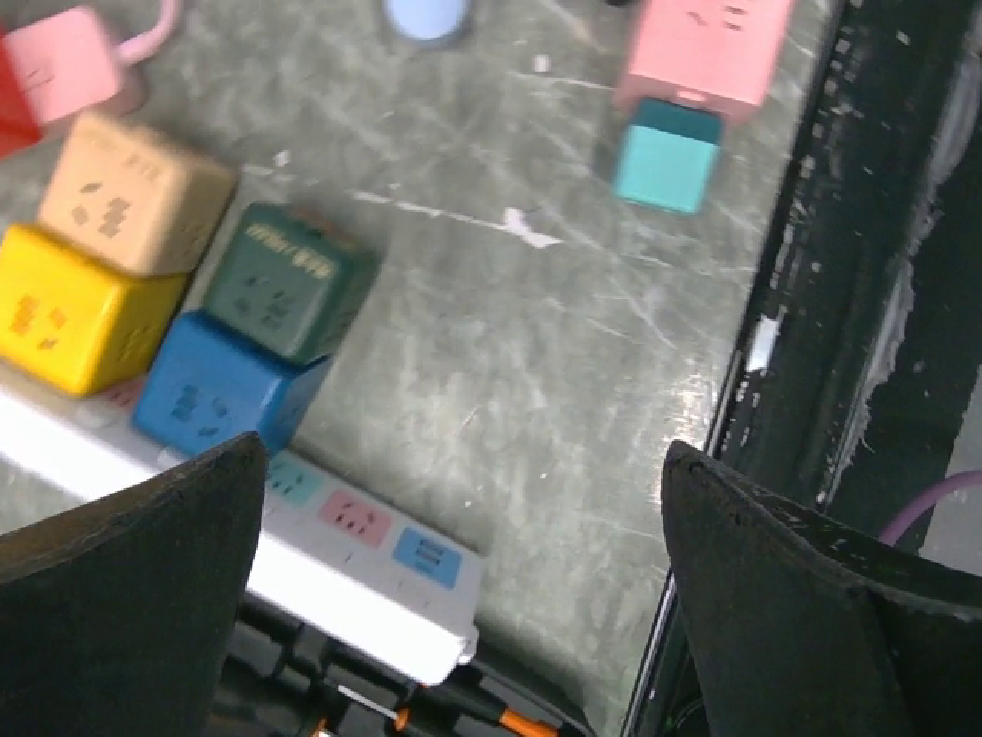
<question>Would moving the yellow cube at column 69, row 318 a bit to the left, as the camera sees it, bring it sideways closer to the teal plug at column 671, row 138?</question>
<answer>no</answer>
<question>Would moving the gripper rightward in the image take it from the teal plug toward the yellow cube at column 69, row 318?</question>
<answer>no</answer>
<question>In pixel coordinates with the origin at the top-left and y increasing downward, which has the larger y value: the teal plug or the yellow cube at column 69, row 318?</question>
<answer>the yellow cube</answer>
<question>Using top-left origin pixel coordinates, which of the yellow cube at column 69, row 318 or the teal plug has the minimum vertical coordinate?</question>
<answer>the teal plug</answer>
